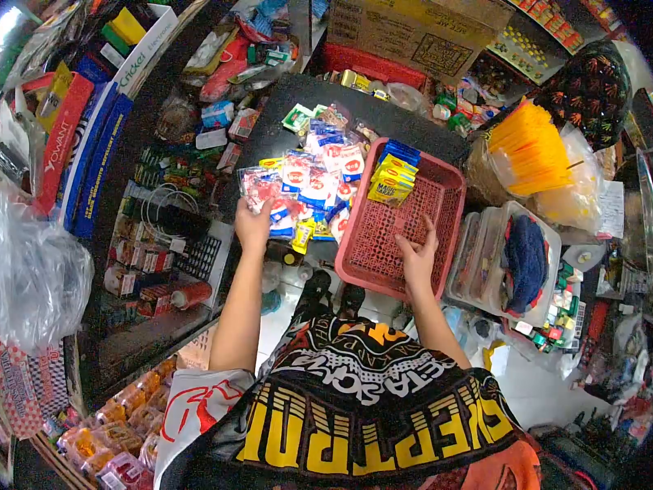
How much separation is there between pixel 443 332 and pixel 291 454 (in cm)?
29.3

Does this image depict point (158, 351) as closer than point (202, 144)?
Yes

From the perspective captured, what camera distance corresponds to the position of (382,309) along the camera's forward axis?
3.874ft

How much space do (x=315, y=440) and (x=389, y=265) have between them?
40.0 centimetres

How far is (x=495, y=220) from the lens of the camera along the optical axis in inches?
14.21

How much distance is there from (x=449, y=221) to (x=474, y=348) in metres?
0.864

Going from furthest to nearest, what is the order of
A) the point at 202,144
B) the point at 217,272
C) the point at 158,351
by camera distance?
the point at 217,272, the point at 202,144, the point at 158,351

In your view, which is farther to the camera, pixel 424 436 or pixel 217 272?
pixel 217 272

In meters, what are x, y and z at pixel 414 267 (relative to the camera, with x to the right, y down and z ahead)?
(0.139, 0.034, 0.377)

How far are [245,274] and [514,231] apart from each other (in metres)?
0.424

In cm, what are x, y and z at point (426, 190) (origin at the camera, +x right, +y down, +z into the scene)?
(22.3, -12.1, 51.9)

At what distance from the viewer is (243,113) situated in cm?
54.3

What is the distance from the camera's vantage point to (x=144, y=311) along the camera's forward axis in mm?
444

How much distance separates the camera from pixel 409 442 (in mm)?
142

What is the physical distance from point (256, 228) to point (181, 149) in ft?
1.434

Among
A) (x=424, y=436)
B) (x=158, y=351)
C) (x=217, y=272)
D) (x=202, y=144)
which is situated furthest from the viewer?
(x=217, y=272)

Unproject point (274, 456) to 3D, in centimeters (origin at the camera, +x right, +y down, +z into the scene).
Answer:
(-3.4, 15.1, 12.8)

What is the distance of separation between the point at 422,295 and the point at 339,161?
11.04 inches

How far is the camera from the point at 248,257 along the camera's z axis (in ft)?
1.226

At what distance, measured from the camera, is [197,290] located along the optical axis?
57.9 centimetres

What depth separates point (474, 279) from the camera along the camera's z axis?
382 mm

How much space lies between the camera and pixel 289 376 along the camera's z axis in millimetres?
199
